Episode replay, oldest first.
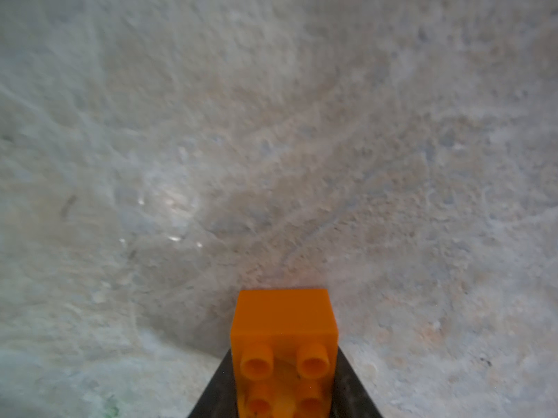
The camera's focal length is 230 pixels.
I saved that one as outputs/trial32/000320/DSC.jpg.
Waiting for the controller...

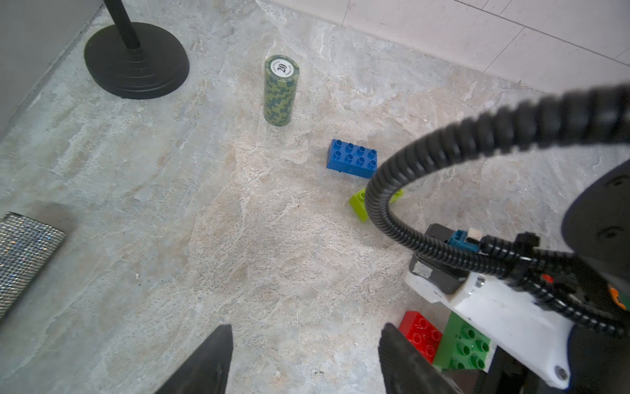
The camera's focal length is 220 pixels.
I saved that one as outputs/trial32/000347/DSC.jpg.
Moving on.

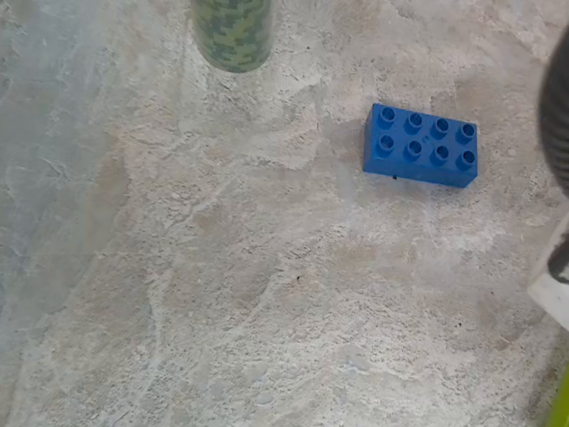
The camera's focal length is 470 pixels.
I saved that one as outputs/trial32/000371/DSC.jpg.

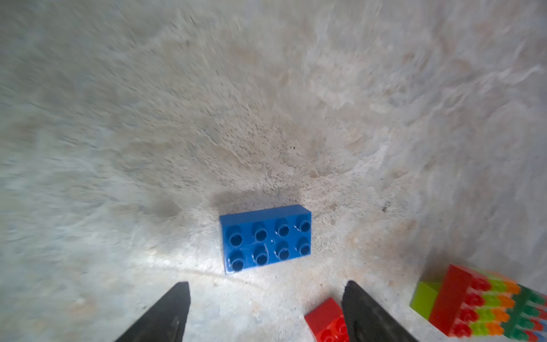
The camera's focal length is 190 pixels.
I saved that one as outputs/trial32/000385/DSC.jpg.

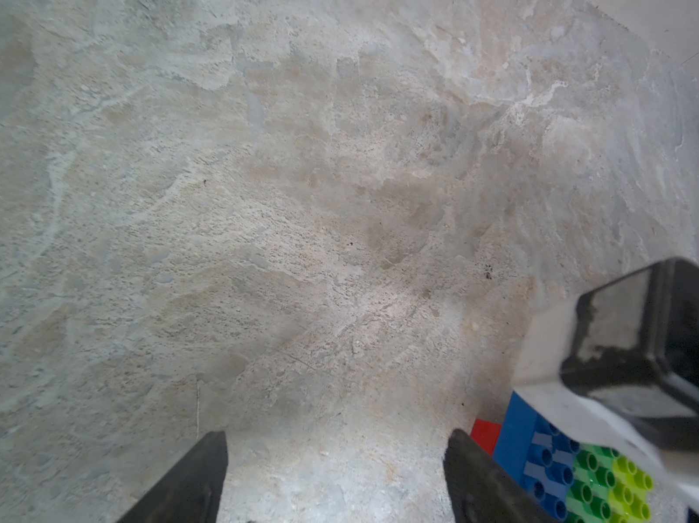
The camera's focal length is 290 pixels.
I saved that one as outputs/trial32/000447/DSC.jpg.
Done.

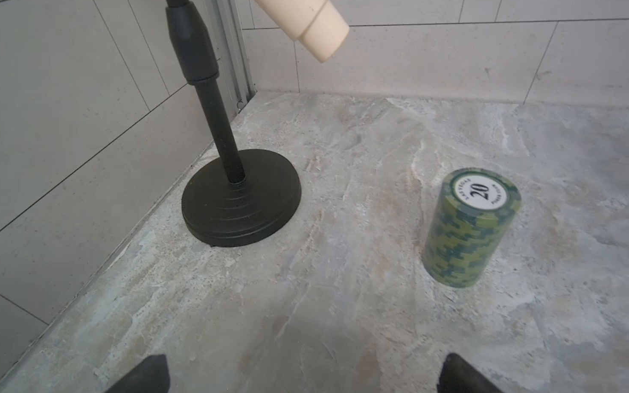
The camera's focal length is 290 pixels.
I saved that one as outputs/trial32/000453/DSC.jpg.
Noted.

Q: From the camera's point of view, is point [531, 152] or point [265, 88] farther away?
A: Point [265, 88]
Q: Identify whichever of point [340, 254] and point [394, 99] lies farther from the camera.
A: Point [394, 99]
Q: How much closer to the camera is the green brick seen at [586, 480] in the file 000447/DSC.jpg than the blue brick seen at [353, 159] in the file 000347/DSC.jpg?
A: 14 centimetres
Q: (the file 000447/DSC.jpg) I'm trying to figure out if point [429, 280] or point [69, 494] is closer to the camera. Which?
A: Point [69, 494]
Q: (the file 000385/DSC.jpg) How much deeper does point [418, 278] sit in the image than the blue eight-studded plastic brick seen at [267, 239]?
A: 8 centimetres
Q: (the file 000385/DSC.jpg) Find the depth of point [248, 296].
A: 14 centimetres
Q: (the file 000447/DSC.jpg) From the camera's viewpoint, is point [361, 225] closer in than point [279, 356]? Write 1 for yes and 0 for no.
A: 0
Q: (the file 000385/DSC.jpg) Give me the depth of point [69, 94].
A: 9 centimetres
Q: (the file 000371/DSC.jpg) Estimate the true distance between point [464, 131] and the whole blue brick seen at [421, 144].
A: 3 centimetres
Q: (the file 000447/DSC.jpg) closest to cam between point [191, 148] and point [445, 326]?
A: Point [191, 148]
